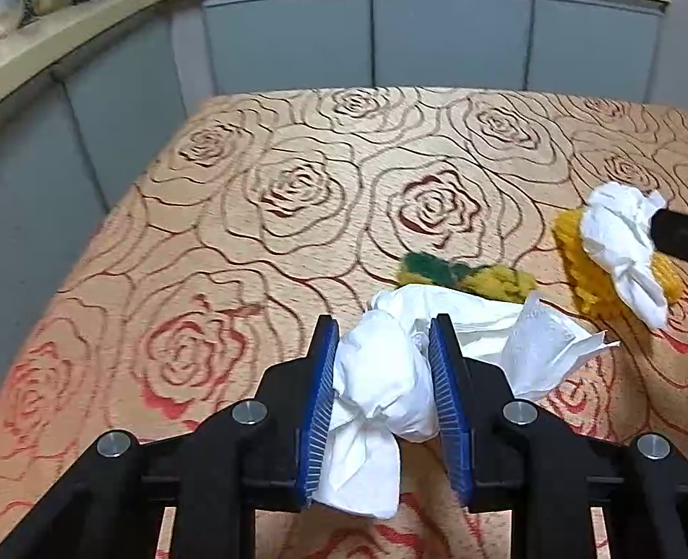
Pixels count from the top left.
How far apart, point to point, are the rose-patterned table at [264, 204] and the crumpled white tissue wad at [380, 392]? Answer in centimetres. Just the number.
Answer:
21.3
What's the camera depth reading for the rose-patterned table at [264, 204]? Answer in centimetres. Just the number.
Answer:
29.3
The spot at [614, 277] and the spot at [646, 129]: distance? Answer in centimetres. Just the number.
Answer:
28.7
